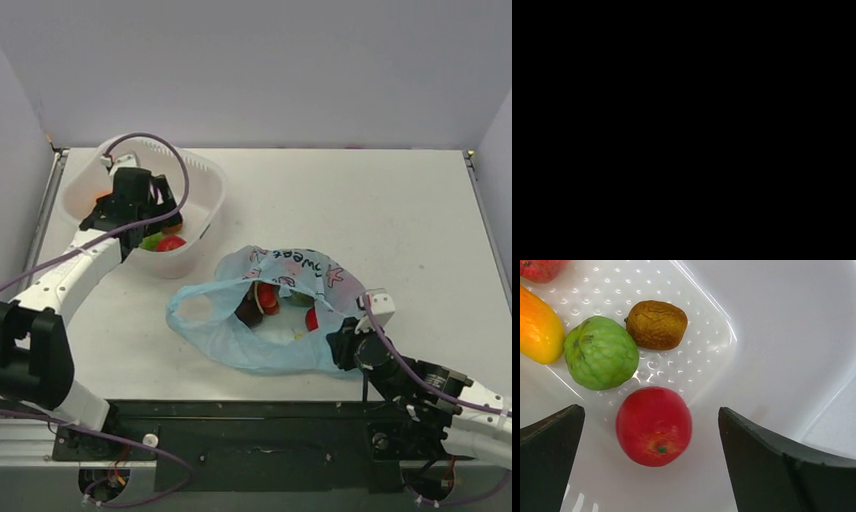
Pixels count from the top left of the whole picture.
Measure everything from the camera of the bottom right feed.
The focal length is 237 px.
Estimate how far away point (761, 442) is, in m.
0.09
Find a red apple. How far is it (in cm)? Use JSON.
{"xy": [654, 426], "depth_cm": 19.9}
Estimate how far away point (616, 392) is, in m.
0.28
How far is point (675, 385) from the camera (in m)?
0.30
